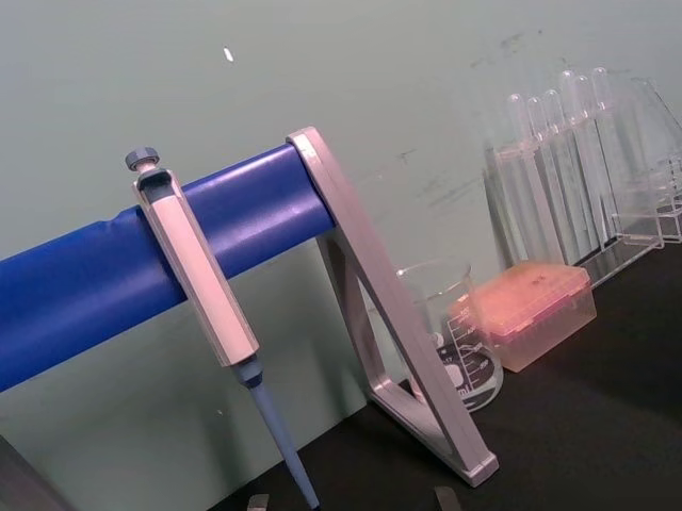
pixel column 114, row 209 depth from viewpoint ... 40.4 centimeters
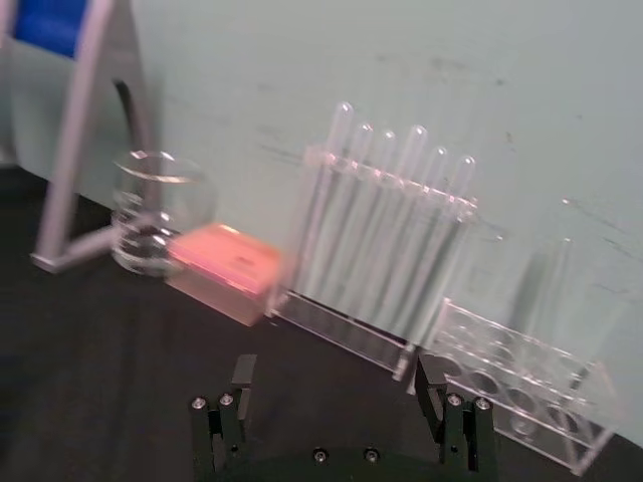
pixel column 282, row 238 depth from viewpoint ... 47.3 centimeters
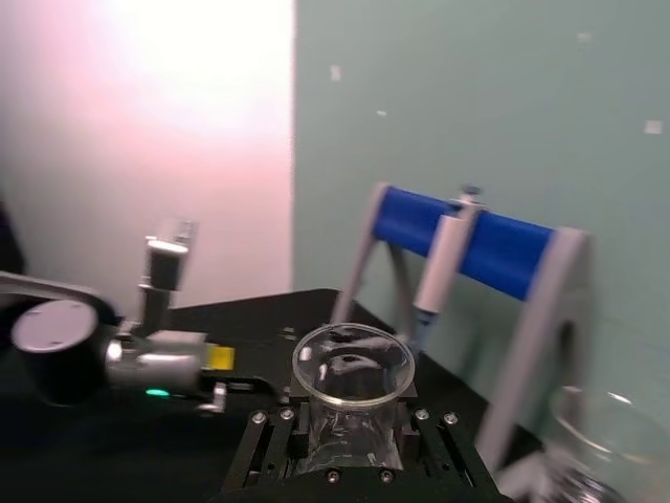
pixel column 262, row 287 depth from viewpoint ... 118.7 centimeters
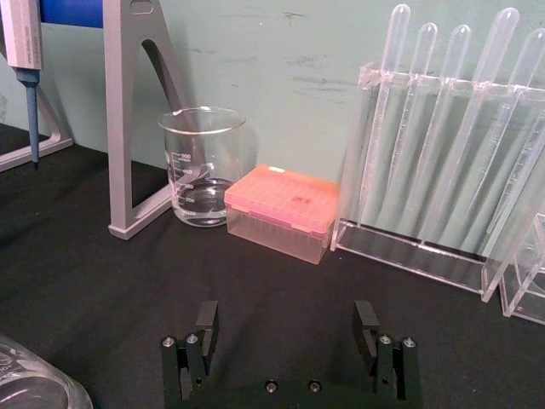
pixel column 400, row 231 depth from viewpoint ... 38.7 centimeters
